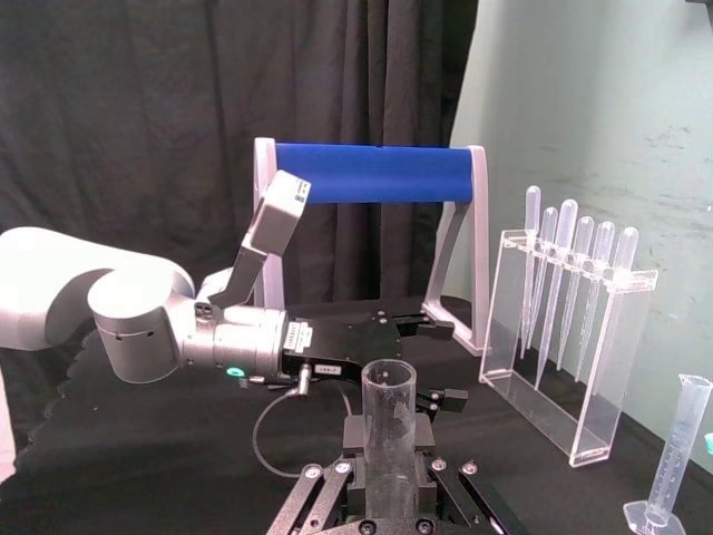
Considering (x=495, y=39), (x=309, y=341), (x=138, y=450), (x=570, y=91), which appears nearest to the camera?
(x=309, y=341)

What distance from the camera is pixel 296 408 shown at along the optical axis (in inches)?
18.86

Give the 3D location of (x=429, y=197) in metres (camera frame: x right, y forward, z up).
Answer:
(0.088, 0.562, 0.098)

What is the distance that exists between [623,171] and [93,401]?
2.912ft

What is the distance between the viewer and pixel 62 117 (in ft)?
3.456

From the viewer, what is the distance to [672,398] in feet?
2.340

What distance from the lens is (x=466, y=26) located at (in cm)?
102.7

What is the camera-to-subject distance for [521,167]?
1058 mm

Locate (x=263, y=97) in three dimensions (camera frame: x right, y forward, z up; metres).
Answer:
(-0.241, 1.081, 0.438)

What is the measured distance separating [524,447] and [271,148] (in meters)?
0.406

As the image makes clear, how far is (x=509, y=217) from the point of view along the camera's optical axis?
3.675ft

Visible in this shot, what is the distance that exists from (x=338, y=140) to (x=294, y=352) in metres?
0.814

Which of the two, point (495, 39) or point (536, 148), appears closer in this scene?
point (536, 148)

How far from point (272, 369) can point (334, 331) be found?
2.34 inches

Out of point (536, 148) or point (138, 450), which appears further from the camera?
point (536, 148)

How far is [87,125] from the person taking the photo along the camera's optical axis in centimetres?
106.3

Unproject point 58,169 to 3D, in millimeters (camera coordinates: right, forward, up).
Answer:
(-757, 1087, 262)

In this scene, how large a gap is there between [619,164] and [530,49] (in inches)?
15.39

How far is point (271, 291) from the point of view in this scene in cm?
49.7

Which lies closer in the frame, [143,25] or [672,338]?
[672,338]

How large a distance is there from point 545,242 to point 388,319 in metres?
0.191

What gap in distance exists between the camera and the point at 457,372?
0.562 metres

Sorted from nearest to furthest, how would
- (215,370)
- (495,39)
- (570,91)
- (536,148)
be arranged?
(215,370)
(570,91)
(536,148)
(495,39)
